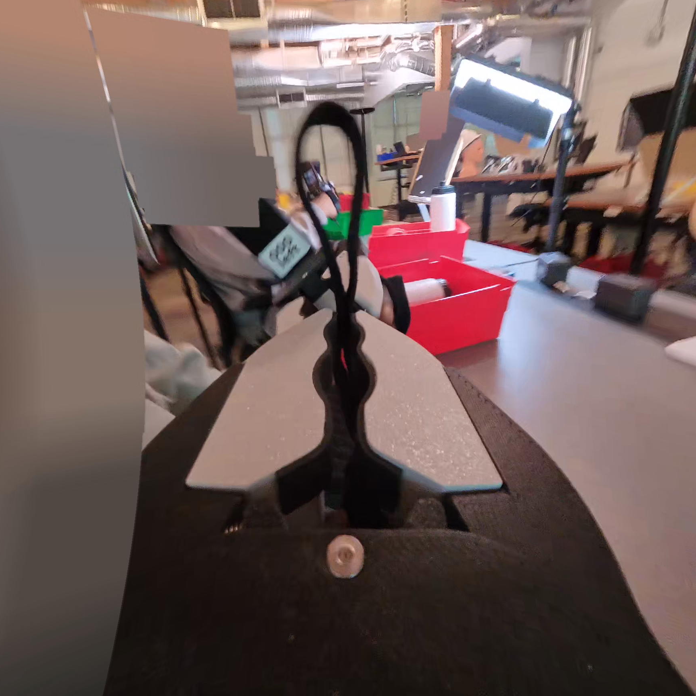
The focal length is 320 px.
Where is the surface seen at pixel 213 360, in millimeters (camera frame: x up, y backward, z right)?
(-63, -1735, -723)

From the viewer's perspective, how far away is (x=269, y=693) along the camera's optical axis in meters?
0.040

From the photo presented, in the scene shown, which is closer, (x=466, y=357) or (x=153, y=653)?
(x=153, y=653)

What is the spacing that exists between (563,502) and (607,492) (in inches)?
12.22

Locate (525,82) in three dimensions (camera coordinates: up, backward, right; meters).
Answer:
(0.609, -0.716, 0.406)

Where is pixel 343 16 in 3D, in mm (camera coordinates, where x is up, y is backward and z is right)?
(3969, -3684, -54)

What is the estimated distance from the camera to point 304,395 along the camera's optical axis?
0.089 metres

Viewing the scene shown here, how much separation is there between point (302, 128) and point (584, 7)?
705.0 cm

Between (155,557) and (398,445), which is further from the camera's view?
(398,445)

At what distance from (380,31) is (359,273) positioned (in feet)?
17.995

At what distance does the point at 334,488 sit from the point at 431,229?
926mm

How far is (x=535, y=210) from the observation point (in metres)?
2.609

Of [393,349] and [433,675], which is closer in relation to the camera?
[433,675]

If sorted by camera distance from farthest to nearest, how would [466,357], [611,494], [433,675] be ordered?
[466,357]
[611,494]
[433,675]

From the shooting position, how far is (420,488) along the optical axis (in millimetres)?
70

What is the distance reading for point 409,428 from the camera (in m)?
0.078

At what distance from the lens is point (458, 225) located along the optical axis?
1.005m

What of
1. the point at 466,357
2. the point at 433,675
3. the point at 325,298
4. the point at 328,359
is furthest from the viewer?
the point at 466,357

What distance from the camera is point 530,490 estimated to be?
2.64 inches

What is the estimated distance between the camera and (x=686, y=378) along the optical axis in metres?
0.414

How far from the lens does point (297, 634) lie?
0.044 metres

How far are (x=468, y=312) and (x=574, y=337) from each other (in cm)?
19.0

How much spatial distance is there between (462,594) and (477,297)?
1.585 ft
